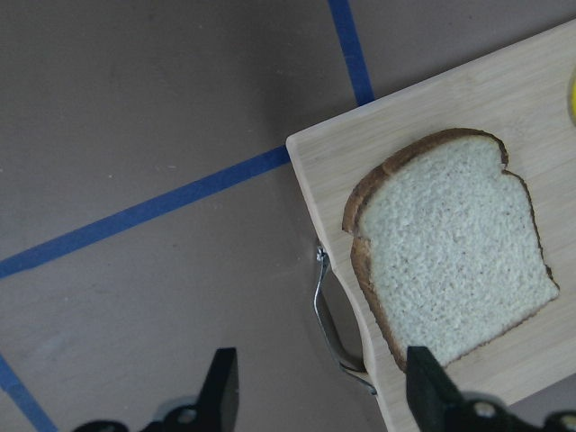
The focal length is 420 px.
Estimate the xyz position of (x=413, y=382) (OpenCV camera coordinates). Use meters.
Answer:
(0.041, 0.055, 0.140)

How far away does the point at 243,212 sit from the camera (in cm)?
22.8

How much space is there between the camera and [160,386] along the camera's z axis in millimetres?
251

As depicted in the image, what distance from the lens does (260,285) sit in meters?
0.244

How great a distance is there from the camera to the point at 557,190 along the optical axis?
0.816ft

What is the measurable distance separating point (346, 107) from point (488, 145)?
7.5 cm

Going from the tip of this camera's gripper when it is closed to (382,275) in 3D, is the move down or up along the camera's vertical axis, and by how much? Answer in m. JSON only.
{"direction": "up", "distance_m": 0.025}

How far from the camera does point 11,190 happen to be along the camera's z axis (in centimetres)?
20.0

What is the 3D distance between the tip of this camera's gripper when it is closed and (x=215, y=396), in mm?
53

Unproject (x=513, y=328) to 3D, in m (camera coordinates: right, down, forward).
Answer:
(0.139, 0.070, 0.260)

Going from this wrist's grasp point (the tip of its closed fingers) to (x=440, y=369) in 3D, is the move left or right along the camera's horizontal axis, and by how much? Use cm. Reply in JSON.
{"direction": "right", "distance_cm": 3.7}

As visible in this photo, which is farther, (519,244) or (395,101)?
(519,244)

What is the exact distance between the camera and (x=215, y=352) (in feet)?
0.823

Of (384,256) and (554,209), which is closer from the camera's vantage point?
(384,256)

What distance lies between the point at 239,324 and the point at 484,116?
180mm

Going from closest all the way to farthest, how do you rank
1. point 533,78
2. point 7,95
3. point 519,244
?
point 7,95 < point 533,78 < point 519,244

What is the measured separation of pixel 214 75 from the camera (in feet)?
0.666

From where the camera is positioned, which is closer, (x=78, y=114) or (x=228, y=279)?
(x=78, y=114)

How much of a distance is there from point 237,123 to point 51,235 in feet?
0.358

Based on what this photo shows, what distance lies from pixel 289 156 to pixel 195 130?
1.96 inches

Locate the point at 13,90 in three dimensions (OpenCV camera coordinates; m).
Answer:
(-0.125, -0.057, 0.187)

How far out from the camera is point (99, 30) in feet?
0.614

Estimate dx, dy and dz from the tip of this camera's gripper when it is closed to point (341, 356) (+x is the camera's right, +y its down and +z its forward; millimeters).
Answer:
(22, 34, 111)

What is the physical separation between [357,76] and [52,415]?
0.257 m

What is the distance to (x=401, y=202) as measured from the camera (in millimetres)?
221

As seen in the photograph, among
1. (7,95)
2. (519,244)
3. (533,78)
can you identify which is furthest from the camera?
(519,244)

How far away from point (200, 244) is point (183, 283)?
1.00 inches
